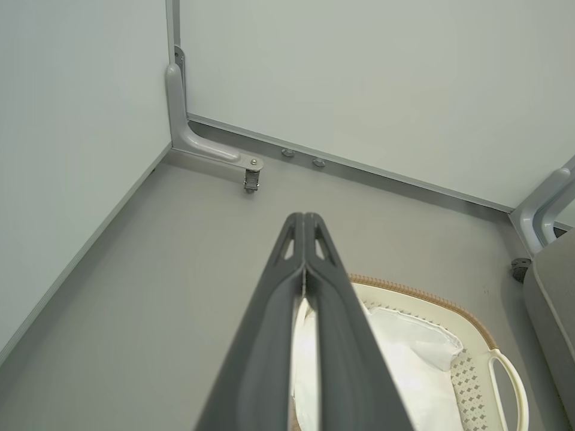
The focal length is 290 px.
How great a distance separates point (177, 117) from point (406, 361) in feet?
2.058

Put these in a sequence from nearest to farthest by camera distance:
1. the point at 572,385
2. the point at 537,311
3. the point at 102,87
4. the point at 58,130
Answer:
the point at 58,130 → the point at 102,87 → the point at 572,385 → the point at 537,311

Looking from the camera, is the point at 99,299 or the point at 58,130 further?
the point at 99,299

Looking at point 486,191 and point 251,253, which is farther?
point 486,191

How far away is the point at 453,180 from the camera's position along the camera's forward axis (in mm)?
756

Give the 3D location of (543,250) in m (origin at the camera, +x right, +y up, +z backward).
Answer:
(0.547, -0.076, -0.595)

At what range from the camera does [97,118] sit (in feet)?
1.295

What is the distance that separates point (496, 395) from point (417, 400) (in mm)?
108

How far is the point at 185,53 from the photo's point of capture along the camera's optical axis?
2.071 ft

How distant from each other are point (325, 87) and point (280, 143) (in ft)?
0.622

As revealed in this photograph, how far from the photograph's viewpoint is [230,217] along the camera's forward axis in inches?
25.90

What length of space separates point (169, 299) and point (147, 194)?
257 millimetres

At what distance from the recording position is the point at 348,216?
2.426 feet

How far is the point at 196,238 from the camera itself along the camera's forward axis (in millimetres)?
605

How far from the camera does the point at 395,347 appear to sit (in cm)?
48.5

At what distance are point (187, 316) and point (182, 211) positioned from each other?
0.237m

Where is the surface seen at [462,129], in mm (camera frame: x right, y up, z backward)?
(405, 199, -653)

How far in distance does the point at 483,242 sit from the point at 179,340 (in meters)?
0.782

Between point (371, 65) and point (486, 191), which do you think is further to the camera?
point (486, 191)

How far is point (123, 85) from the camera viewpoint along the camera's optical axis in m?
0.428

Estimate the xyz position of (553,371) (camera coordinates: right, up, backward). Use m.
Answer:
(0.497, -0.293, -0.516)

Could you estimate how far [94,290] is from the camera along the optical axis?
0.498 meters

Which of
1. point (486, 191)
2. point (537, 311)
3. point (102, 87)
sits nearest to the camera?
point (102, 87)
